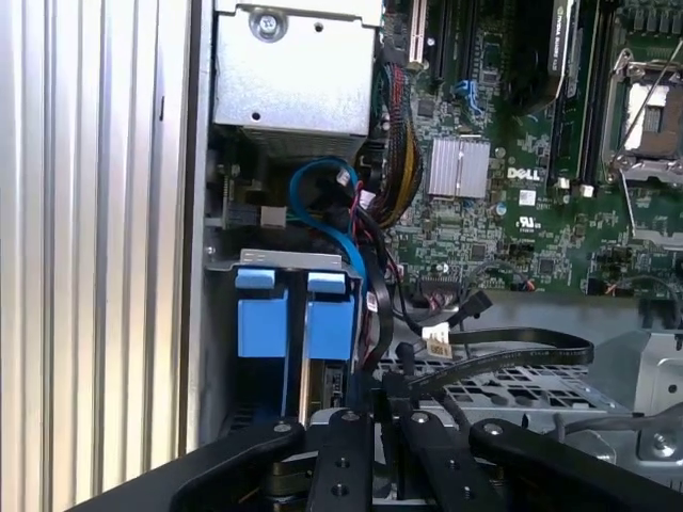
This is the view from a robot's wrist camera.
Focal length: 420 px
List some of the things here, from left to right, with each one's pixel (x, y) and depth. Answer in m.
- corrugated metal panel: [93, 93]; 0.318 m
- silver metal power supply: [296, 76]; 0.168 m
- blue cable: [344, 240]; 0.234 m
- black flat cable: [377, 284]; 0.228 m
- multicolored wire bundle: [404, 169]; 0.245 m
- blue cable: [469, 89]; 0.302 m
- green motherboard: [562, 240]; 0.335 m

